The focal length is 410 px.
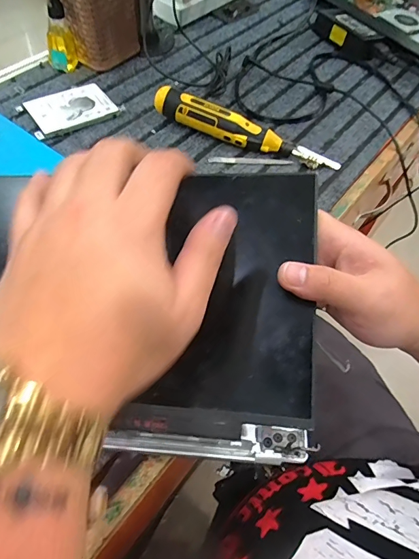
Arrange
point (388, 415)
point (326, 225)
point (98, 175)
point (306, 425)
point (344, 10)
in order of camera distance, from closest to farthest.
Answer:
point (98, 175) → point (306, 425) → point (326, 225) → point (388, 415) → point (344, 10)

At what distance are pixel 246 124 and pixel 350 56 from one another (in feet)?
0.89

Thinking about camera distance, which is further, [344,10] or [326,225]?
[344,10]

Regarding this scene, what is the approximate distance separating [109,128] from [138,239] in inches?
14.73

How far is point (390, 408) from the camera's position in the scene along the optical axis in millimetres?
536

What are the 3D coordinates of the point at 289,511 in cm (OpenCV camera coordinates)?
(7.0, 20.3, 35.8)

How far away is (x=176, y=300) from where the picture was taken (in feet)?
0.64

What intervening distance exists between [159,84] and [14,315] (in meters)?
0.48

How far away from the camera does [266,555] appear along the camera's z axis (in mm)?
328

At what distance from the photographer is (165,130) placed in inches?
20.24

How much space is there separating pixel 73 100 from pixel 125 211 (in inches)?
15.61

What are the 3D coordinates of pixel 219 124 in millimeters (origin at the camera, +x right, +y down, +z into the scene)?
(12, -186, 490)

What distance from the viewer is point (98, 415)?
0.17 metres

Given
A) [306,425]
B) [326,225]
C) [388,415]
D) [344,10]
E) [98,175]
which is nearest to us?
[98,175]

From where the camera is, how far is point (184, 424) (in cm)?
28.3

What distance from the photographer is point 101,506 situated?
18.2 centimetres

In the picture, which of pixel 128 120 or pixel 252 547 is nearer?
pixel 252 547

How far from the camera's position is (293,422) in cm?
27.1

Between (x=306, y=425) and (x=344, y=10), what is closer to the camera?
(x=306, y=425)

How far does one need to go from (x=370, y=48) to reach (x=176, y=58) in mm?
294

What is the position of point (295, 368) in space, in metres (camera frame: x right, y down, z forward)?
(0.059, 0.062, 0.283)

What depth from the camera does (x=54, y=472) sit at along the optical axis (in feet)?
0.51

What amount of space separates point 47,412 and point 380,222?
2.989 feet
